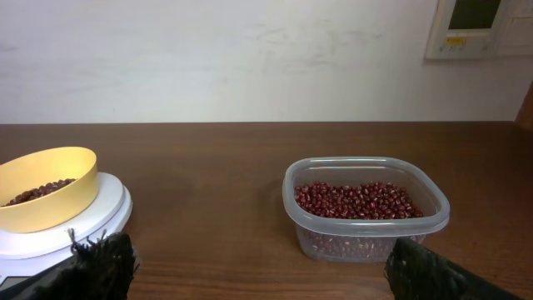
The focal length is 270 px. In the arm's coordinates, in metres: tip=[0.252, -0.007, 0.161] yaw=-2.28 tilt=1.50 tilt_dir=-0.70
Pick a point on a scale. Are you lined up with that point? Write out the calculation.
Scale: pixel (34, 250)
Spot straight below the gripper: below the picture
Error right in the picture ~ -0.238 m
Error up in the picture ~ 0.120 m
Picture right, in the arm's axes = (cos(yaw), sin(yaw)) = (cos(-2.28), sin(-2.28)) = (-0.651, -0.759)
Picture up, in the arm's axes = (-sin(yaw), cos(yaw)) = (0.759, -0.651)
Move = error right * picture right + error up * picture up = -0.238 * (-0.651, -0.759) + 0.120 * (0.759, -0.651) = (0.246, 0.103) m
New position = tip + move = (0.252, -0.007) + (0.246, 0.103) = (0.498, 0.096) m
Distance to move = sqrt(0.246**2 + 0.103**2) = 0.267 m
Lined up (within 0.02 m)? 0.267 >= 0.02, so no
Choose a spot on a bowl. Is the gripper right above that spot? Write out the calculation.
Bowl: pixel (56, 163)
Spot straight below the gripper: below the picture
Error right in the picture ~ -0.278 m
Error up in the picture ~ 0.230 m
Picture right, in the arm's axes = (cos(yaw), sin(yaw)) = (cos(-2.28), sin(-2.28)) = (-0.651, -0.759)
Picture up, in the arm's axes = (-sin(yaw), cos(yaw)) = (0.759, -0.651)
Move = error right * picture right + error up * picture up = -0.278 * (-0.651, -0.759) + 0.230 * (0.759, -0.651) = (0.356, 0.061) m
New position = tip + move = (0.252, -0.007) + (0.356, 0.061) = (0.608, 0.054) m
Distance to move = sqrt(0.356**2 + 0.061**2) = 0.361 m
Lined up (within 0.02 m)? 0.361 >= 0.02, so no
